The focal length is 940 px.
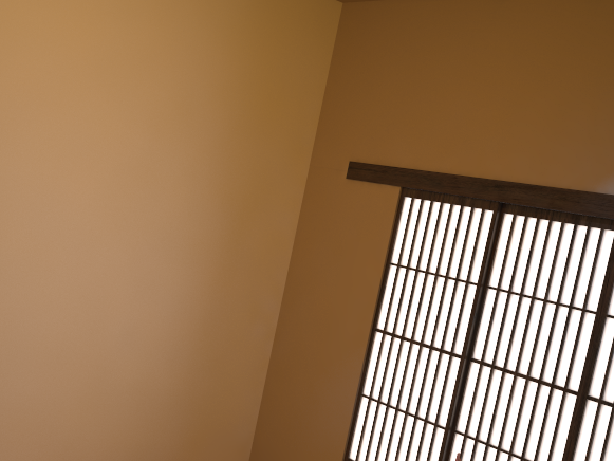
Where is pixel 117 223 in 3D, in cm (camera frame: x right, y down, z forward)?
(-103, -4, 505)

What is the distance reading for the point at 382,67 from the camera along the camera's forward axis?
554cm

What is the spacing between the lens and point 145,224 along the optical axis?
5.17m

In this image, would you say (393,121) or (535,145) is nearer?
(535,145)

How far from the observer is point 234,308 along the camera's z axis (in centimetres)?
566

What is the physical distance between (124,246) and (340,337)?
4.49ft

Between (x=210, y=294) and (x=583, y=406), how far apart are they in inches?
87.5

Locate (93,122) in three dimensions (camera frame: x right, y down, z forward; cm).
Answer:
(-112, -57, 487)

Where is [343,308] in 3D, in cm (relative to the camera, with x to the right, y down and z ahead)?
(21, 45, 549)

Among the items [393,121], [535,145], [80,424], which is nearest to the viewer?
[535,145]

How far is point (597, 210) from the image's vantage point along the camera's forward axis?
14.3 ft

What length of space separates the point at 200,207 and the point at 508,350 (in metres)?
1.90

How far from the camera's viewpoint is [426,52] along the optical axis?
17.4 feet

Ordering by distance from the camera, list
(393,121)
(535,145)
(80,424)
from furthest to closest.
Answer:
1. (393,121)
2. (80,424)
3. (535,145)

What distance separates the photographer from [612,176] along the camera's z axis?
4.35m

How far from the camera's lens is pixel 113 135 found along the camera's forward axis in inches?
195

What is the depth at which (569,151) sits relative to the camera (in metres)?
4.53

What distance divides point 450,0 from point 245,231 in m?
1.74

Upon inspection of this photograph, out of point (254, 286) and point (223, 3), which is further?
point (254, 286)

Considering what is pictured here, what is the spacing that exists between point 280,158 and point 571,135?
1.84 m

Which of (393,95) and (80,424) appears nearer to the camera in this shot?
(80,424)

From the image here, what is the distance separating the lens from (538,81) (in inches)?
186

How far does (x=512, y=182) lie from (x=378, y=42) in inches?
52.9
